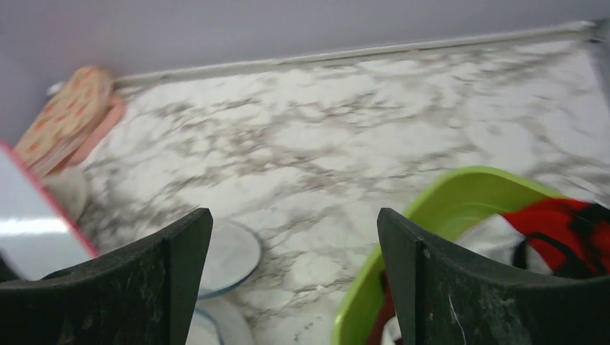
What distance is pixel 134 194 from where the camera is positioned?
0.555 meters

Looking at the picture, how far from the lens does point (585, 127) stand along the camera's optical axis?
1.337 ft

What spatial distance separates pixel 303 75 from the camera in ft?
1.912

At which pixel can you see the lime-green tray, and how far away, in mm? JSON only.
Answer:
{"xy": [460, 195], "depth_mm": 364}

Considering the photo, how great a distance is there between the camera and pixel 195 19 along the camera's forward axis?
574 millimetres

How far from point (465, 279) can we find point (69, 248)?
0.531m

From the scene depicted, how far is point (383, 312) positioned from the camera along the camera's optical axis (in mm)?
312

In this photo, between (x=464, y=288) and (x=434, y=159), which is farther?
(x=434, y=159)

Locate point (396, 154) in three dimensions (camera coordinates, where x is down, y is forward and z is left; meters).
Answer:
(-0.029, 0.459, -0.132)

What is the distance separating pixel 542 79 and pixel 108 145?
0.780 m

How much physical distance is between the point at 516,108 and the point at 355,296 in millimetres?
359

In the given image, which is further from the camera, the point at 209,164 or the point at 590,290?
the point at 209,164

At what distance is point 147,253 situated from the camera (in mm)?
90

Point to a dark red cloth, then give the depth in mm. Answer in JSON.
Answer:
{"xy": [554, 215], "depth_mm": 287}

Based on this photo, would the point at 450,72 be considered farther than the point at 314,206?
Yes

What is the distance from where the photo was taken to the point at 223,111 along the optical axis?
0.592 meters

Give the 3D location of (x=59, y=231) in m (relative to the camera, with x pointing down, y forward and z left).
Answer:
(0.080, 0.439, 0.353)

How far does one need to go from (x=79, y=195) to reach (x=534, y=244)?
69.3cm

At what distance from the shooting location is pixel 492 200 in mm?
357
